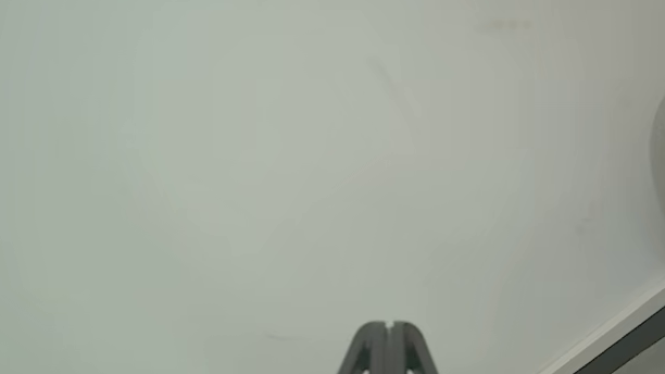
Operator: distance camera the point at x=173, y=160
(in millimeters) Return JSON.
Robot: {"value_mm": 590}
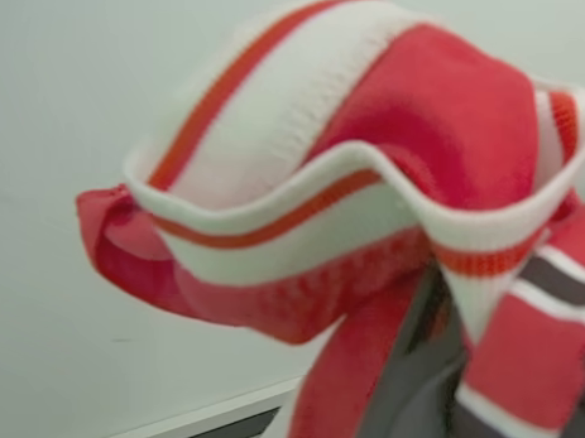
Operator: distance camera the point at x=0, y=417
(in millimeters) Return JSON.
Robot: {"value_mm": 619}
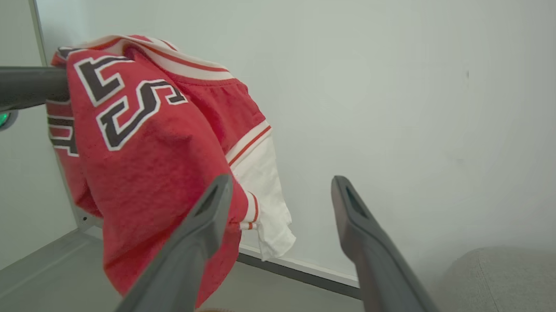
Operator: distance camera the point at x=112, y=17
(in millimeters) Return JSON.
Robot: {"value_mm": 712}
